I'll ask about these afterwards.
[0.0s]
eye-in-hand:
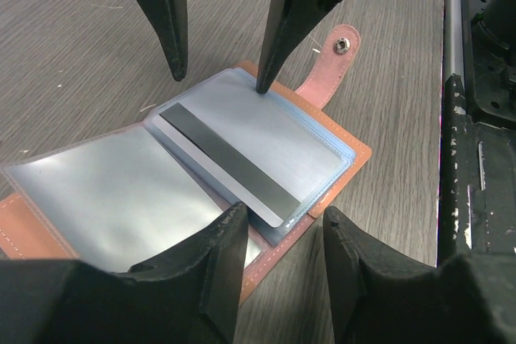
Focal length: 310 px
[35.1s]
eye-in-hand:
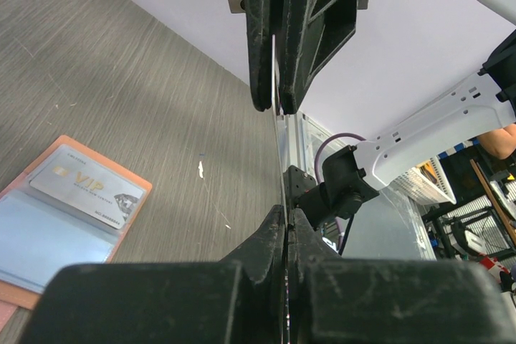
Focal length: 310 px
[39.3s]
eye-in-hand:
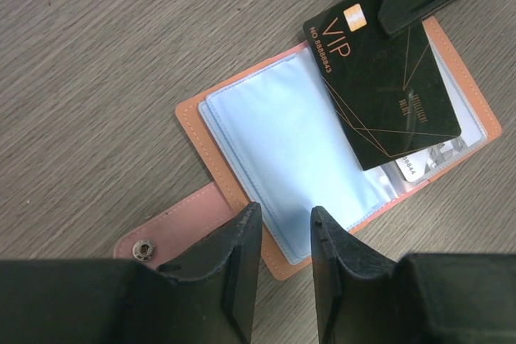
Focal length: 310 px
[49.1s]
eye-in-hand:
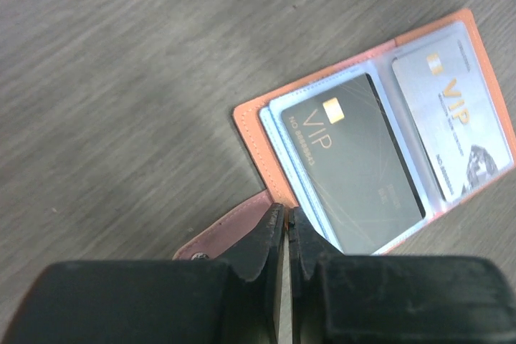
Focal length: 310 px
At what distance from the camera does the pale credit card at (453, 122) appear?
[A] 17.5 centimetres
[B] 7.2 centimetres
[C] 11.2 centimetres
A
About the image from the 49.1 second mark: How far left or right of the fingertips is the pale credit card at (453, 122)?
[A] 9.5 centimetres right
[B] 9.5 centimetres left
A
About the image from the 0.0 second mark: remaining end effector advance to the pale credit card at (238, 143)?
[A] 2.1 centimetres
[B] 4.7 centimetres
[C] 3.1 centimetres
C
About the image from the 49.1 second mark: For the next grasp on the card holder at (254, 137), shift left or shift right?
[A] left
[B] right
A
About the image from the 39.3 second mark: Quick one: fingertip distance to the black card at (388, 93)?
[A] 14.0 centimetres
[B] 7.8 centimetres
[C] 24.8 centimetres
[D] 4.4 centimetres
B
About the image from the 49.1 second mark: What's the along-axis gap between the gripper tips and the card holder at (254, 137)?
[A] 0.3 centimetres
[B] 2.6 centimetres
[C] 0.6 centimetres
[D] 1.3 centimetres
B
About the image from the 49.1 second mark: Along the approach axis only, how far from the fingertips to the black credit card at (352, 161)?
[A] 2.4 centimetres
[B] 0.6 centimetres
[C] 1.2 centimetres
A
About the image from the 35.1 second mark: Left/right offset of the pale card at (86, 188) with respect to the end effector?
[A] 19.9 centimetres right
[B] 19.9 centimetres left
B
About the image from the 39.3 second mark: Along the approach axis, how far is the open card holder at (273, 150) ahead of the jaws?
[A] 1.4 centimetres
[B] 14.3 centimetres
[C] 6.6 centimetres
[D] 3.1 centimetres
D
